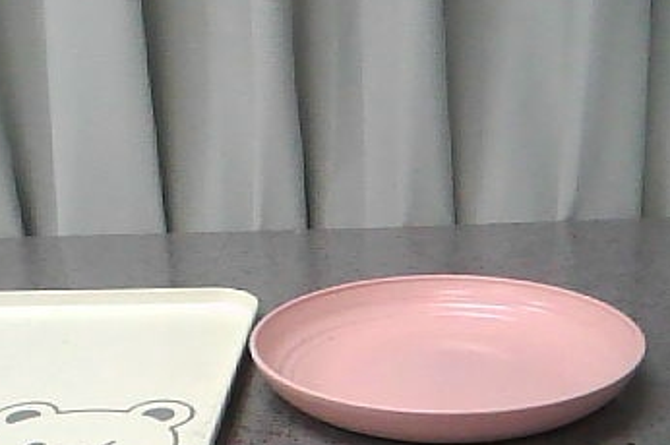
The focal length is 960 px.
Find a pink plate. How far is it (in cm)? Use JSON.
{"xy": [405, 356], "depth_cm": 52.8}
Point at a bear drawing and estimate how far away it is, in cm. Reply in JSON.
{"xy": [35, 444], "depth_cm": 45.6}
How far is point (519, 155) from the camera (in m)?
0.828
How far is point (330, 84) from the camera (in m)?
0.827
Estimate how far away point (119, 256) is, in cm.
79.0
